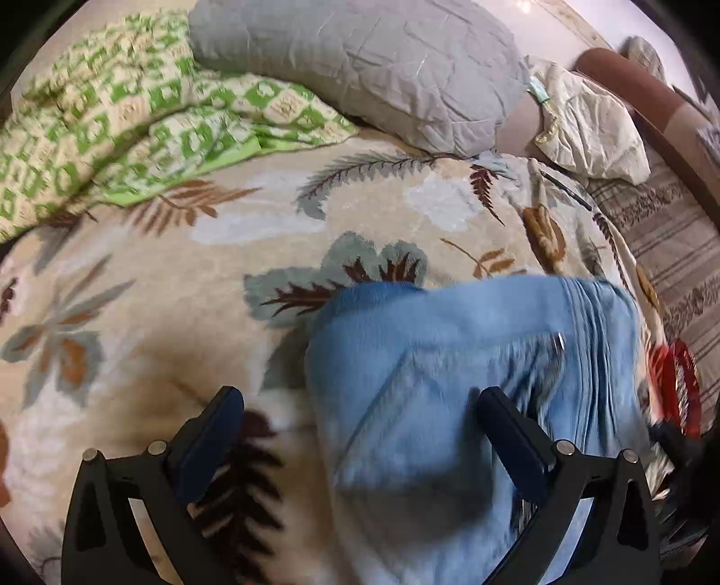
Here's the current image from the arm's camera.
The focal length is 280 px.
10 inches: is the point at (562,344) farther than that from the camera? No.
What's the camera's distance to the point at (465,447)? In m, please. The depth is 0.093 metres.
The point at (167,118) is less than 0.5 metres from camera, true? Yes.
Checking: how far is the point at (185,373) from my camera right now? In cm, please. Depth: 14.6 centimetres.
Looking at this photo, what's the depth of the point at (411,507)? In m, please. 0.083 metres or so.
